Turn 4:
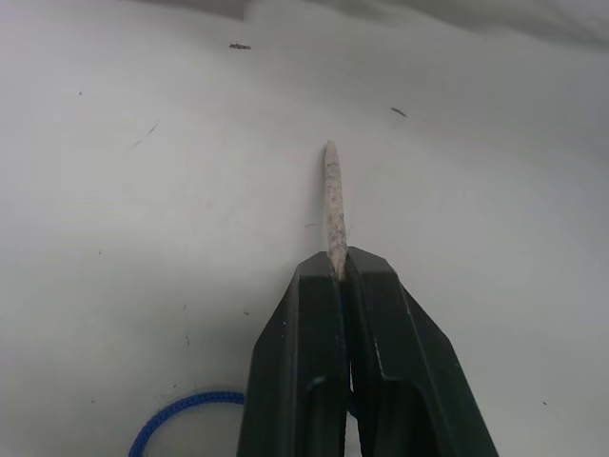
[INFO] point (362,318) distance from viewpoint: 7 centimetres
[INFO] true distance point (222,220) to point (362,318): 6 centimetres
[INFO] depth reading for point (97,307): 10 centimetres
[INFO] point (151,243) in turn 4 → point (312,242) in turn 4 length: 4 centimetres
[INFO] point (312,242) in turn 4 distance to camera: 11 centimetres
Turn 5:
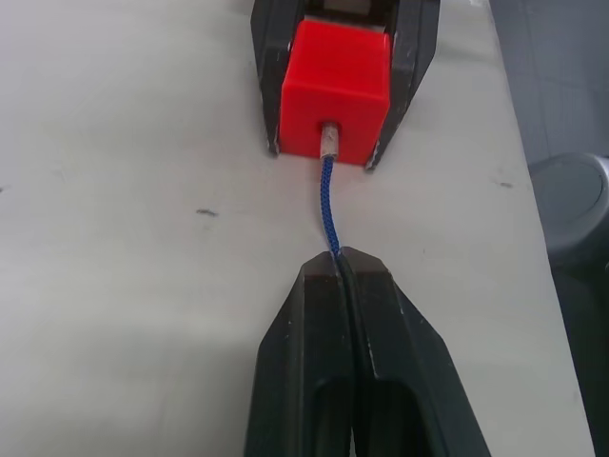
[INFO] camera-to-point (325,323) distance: 7 centimetres
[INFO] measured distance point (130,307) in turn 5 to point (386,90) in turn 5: 9 centimetres
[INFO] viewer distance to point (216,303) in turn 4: 10 centimetres
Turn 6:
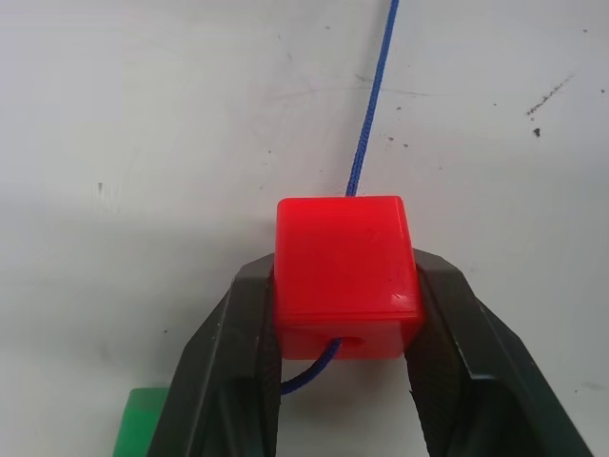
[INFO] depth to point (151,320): 10 centimetres
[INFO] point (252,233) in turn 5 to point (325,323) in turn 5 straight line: 5 centimetres
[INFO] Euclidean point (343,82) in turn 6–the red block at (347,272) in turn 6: 8 centimetres
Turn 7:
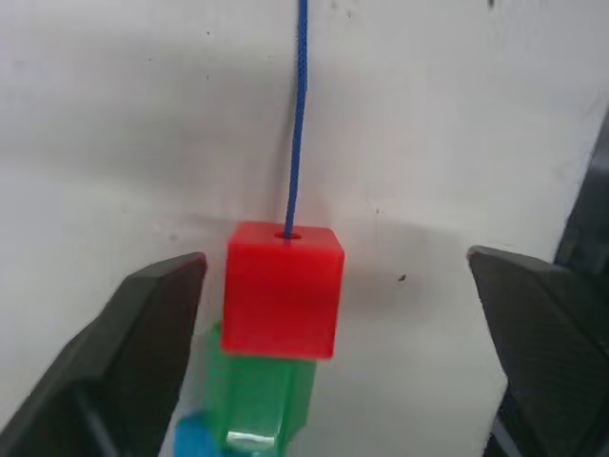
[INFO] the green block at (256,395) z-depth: 10 centimetres
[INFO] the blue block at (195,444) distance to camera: 11 centimetres
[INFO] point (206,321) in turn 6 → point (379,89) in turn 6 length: 10 centimetres
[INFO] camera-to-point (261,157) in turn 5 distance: 12 centimetres
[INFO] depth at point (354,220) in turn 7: 11 centimetres
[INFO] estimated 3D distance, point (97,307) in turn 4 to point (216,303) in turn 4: 3 centimetres
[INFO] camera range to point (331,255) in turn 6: 8 centimetres
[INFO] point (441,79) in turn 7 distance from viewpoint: 10 centimetres
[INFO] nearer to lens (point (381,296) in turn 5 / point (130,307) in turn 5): Point (381,296) in turn 5
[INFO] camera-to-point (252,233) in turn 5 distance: 11 centimetres
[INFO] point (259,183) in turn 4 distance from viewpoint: 11 centimetres
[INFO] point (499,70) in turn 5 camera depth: 16 centimetres
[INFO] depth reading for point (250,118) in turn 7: 10 centimetres
